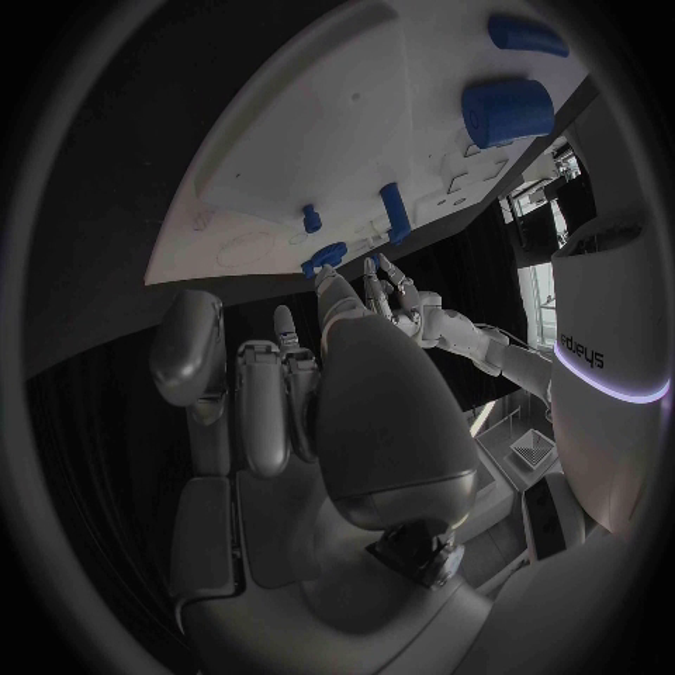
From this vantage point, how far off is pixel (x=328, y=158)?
Its depth is about 8.7 cm.
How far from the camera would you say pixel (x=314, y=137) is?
That's 7.0 cm.
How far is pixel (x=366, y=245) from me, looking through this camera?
The depth is 35.3 cm.
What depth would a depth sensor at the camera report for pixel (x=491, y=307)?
115.8 cm from the camera.
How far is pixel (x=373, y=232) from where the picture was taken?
Around 29.1 cm.
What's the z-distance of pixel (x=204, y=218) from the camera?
Roughly 10.2 cm.
